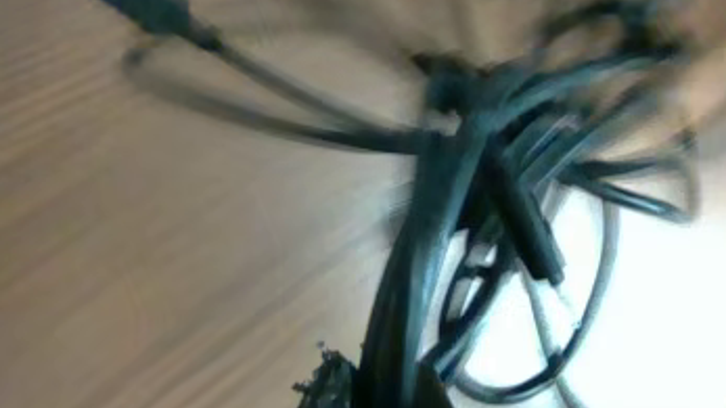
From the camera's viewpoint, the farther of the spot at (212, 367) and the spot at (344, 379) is the spot at (212, 367).
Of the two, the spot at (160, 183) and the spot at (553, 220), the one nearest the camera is the spot at (160, 183).
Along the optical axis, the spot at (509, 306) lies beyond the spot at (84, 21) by 10.3 centimeters.
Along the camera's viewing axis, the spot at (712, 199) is 54.9 centimeters out.
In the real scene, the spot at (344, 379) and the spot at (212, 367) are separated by 29.7 centimeters, point to point.
